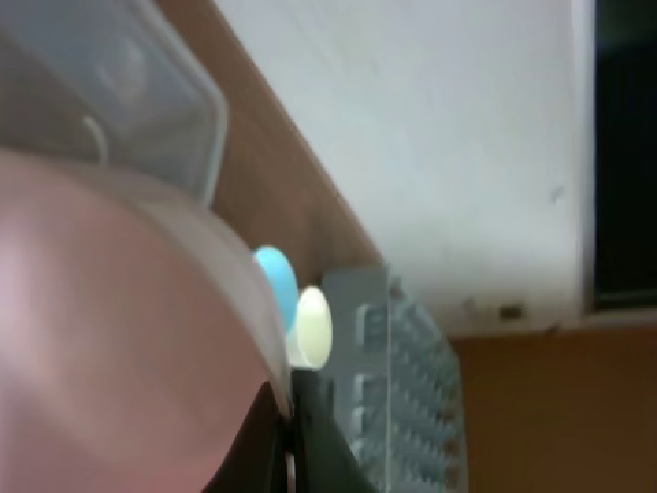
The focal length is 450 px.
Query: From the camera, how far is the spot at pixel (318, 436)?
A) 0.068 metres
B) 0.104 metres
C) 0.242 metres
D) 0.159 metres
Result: A)
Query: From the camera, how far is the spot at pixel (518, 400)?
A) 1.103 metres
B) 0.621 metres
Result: A)
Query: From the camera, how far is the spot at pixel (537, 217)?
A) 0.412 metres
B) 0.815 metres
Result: B)
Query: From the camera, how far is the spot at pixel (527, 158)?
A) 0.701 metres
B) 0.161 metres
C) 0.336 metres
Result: A)
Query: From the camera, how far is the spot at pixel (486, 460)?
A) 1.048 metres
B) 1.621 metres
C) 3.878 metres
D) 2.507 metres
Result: A)
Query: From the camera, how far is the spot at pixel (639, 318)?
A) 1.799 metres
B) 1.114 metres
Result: B)
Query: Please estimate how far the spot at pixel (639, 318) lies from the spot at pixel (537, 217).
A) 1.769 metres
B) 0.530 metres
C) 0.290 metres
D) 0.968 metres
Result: B)
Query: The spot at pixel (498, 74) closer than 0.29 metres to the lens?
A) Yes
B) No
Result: B)
